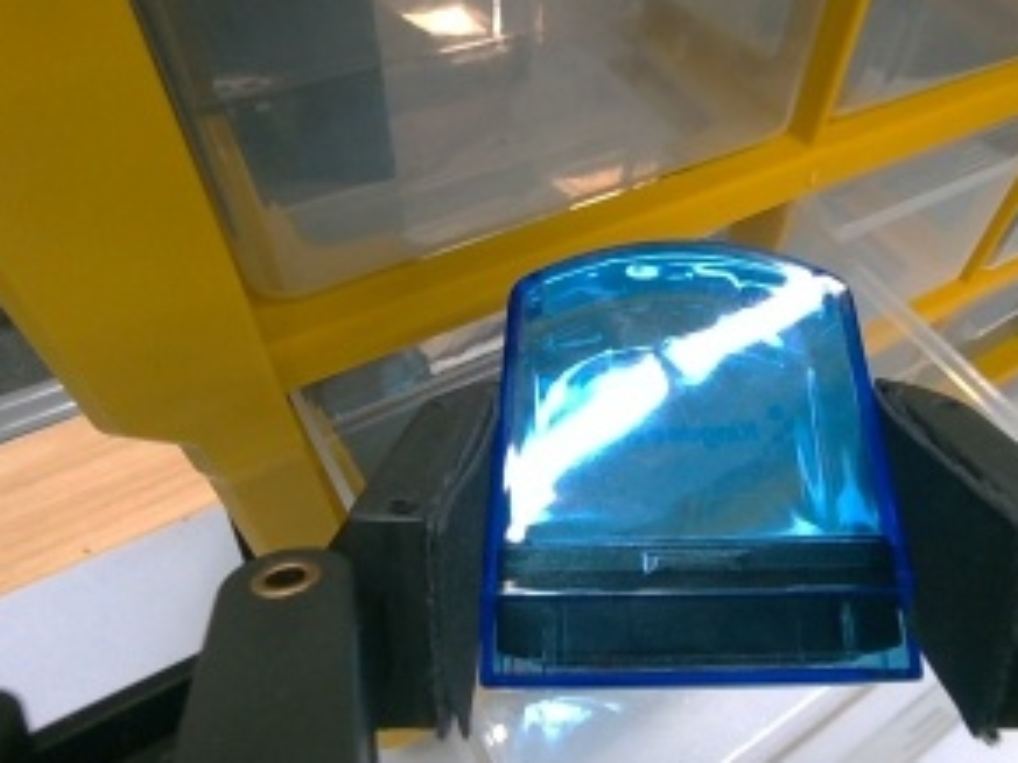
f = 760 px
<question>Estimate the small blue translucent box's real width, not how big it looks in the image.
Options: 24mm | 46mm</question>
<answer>46mm</answer>
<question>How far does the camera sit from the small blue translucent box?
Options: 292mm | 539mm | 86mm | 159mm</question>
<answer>86mm</answer>
